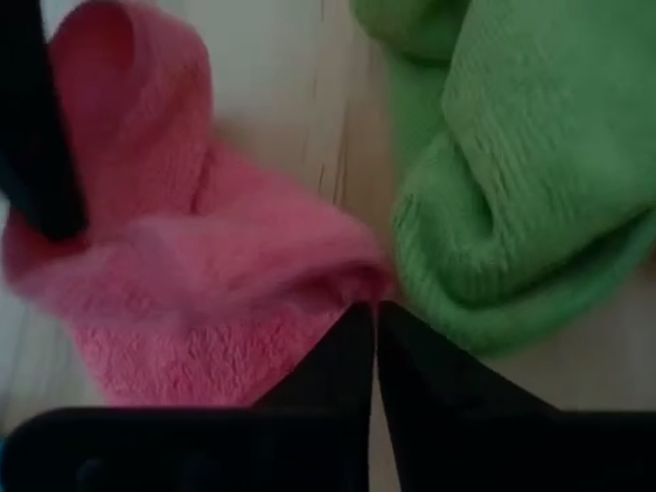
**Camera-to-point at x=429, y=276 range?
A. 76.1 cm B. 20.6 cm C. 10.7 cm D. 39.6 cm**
C. 10.7 cm

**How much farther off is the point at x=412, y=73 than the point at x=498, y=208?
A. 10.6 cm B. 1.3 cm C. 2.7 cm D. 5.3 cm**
D. 5.3 cm

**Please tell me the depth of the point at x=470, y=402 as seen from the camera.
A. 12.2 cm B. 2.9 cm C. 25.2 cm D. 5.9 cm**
D. 5.9 cm

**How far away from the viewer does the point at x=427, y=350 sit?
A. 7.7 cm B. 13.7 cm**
A. 7.7 cm

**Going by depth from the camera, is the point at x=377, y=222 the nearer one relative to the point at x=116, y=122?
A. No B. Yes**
A. No

